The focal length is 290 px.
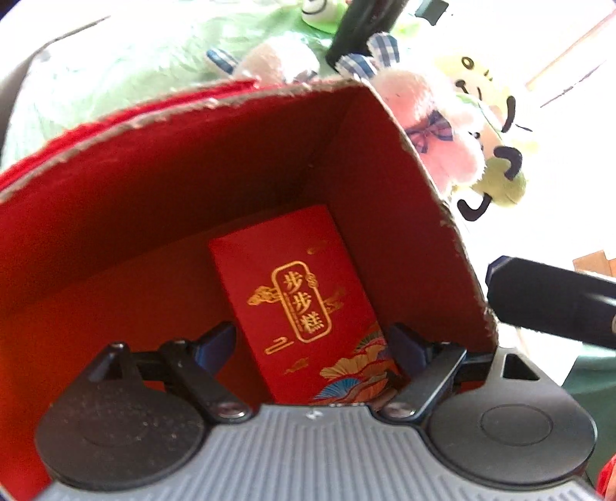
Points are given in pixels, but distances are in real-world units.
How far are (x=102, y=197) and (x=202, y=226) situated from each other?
0.091 metres

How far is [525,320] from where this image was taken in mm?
109

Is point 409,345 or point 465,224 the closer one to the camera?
point 409,345

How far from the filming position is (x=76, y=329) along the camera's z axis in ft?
0.506

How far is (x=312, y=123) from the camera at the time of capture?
13.7 centimetres

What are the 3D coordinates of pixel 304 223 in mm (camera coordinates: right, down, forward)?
(-9, -21, 189)

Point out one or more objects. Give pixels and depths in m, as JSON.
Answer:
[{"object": "box", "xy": [161, 185], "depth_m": 0.128}]

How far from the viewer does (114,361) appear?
0.074 meters

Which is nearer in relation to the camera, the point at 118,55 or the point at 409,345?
the point at 409,345

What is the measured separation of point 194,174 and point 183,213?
40 millimetres

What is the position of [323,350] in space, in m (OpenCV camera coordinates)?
(0.004, 0.058, 0.170)

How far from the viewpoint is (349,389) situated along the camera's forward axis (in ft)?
0.542

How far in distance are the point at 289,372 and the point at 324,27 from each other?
1.276ft

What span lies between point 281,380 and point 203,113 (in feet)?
0.478

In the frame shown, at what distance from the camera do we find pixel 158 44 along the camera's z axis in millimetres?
240

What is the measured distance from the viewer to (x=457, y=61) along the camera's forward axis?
0.839 feet

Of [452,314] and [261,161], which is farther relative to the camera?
[261,161]

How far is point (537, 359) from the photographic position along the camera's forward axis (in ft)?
0.978
